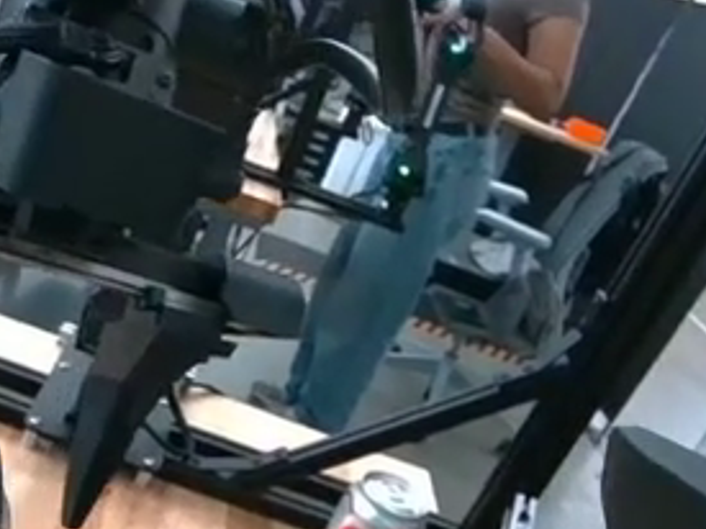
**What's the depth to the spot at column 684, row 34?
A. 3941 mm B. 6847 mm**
A

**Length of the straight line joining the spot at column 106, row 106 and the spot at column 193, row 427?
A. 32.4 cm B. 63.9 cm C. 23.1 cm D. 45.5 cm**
B

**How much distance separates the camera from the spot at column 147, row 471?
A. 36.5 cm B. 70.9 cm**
B

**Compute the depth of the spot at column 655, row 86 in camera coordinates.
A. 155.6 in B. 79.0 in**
A

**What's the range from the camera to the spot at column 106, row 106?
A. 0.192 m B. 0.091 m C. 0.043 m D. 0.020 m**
A

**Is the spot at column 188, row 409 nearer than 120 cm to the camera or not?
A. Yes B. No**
A

